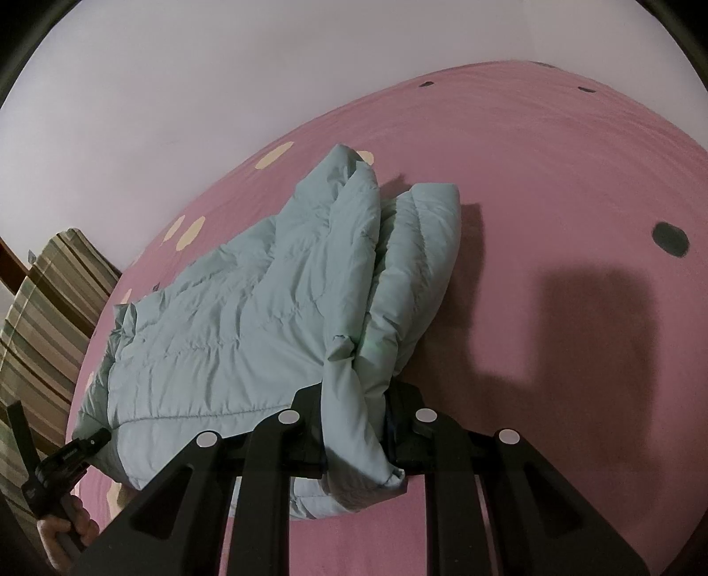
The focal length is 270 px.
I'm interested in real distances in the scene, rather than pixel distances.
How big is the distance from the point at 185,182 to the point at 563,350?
2.961ft

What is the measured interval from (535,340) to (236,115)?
28.83 inches

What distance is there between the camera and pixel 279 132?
564mm

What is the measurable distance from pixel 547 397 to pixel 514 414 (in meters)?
0.02

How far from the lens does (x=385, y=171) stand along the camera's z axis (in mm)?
247

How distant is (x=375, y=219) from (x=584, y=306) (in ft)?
0.39

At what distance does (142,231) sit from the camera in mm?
765

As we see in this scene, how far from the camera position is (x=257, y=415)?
0.13 metres

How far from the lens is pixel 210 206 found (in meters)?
0.49

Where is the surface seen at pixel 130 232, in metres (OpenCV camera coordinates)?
(-0.891, -0.256, 0.764)

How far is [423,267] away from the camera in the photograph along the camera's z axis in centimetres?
12.2

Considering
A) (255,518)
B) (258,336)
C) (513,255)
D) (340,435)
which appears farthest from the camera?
(258,336)

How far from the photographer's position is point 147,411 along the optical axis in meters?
0.17

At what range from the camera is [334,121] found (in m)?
0.44

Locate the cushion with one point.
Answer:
[44,319]

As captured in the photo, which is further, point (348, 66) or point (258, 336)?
point (348, 66)

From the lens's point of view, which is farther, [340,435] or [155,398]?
[155,398]

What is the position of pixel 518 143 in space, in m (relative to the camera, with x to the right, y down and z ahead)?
(0.147, -0.141, 0.186)
